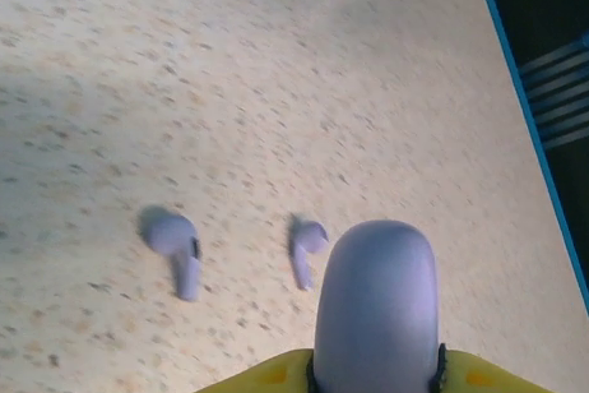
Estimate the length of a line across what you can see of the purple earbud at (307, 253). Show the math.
Real size ≈ 3.2 cm
Edges: (304, 289), (311, 221)
Size in pixels = √((311 - 304)² + (289 - 221)²) = 68 px
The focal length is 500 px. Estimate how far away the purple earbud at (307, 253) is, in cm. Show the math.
Distance = focal length × real size / size in pixels = 500 × 3.2 / 68 = 23.5 cm
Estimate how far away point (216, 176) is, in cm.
21.9
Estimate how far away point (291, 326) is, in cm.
22.8
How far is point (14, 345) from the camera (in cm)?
14.4
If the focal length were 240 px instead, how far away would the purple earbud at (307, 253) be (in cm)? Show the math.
Distance = focal length × real size / size in pixels = 240 × 3.2 / 68 = 11.3 cm
